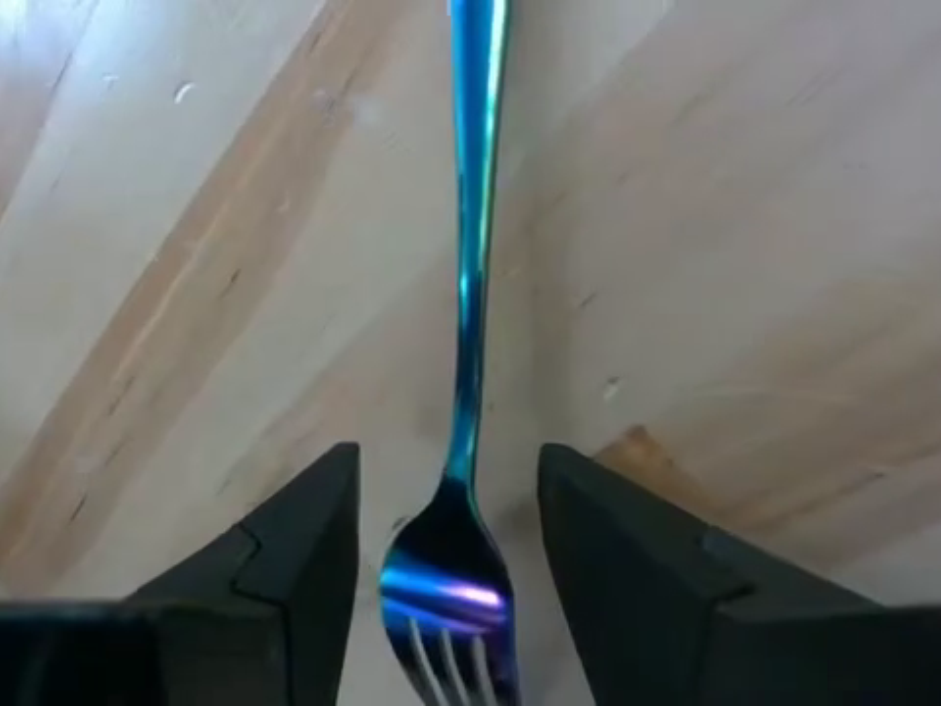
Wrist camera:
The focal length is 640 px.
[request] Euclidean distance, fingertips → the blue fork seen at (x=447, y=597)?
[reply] 2.3 cm in a straight line.
